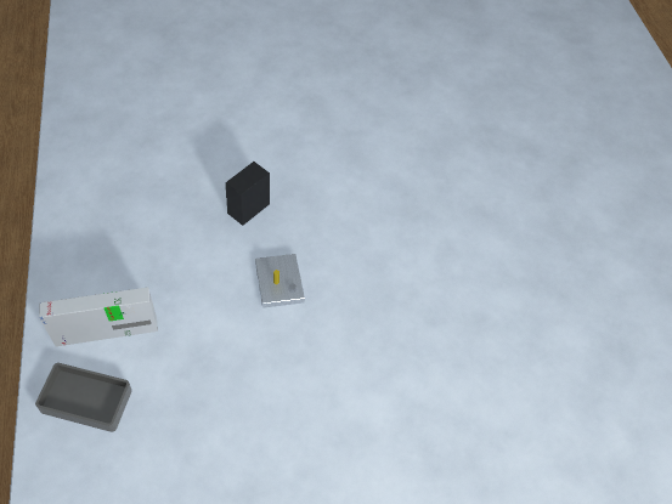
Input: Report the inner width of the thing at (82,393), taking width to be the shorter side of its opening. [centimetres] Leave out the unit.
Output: 5.1
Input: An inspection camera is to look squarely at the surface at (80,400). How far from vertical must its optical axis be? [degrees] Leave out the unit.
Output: 0
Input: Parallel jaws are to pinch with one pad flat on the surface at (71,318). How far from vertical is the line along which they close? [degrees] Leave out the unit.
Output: 88
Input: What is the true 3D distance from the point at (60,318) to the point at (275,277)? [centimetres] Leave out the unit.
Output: 25.7
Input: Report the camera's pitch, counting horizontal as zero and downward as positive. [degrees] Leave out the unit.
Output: 55
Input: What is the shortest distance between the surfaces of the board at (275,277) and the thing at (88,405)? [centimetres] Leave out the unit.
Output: 18.5
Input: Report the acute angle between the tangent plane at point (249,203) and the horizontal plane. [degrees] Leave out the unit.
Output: 90
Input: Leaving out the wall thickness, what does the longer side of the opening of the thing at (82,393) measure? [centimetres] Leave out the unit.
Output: 8.7
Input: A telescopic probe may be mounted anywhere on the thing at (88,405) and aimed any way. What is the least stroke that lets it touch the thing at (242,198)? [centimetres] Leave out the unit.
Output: 26.3
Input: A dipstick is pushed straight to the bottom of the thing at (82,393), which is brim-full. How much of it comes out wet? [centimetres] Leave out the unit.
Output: 1.6
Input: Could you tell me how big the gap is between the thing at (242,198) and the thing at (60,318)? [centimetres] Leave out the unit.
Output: 17.3
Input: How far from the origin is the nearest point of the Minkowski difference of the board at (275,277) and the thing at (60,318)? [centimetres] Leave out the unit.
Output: 13.0
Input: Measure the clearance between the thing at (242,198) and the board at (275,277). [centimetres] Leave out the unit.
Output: 6.1
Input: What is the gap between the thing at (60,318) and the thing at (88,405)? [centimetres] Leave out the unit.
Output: 3.1
